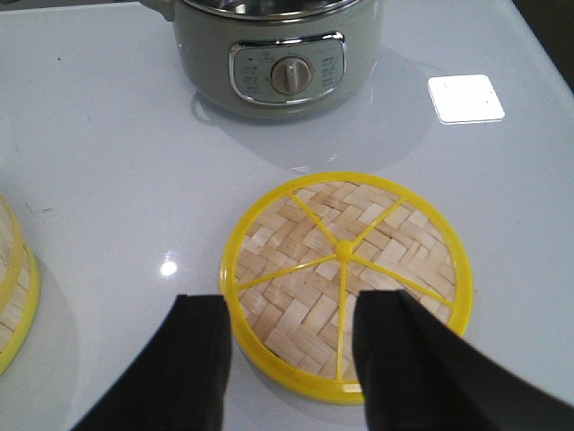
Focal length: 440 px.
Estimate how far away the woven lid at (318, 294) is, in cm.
40.7
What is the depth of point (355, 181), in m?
0.449
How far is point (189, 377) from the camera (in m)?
0.078
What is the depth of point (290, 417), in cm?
34.4
